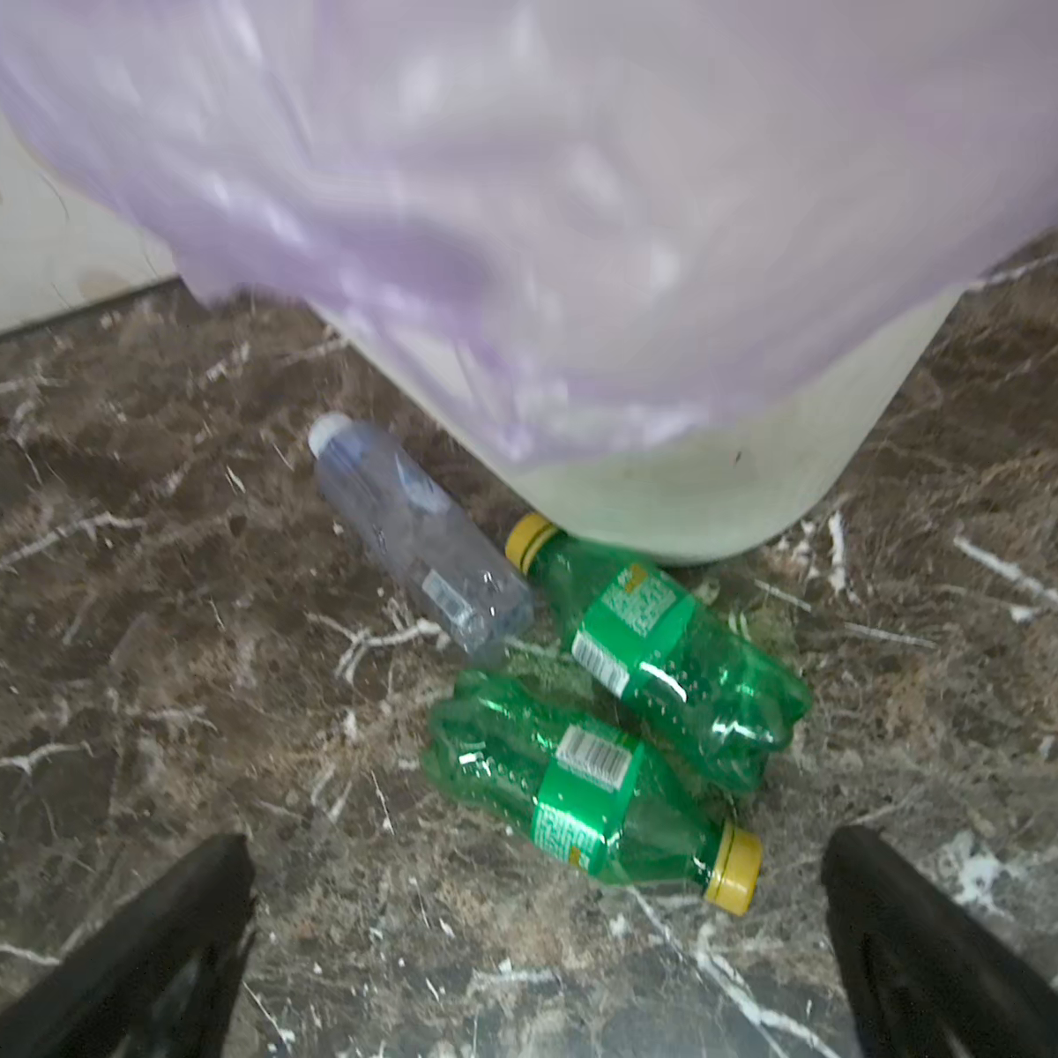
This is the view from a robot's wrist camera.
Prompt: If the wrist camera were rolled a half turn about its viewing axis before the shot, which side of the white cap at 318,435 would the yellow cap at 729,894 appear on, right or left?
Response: left

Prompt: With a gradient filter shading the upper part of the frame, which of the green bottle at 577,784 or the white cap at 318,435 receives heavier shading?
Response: the white cap

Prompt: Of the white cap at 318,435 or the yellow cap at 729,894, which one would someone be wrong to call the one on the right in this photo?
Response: the white cap

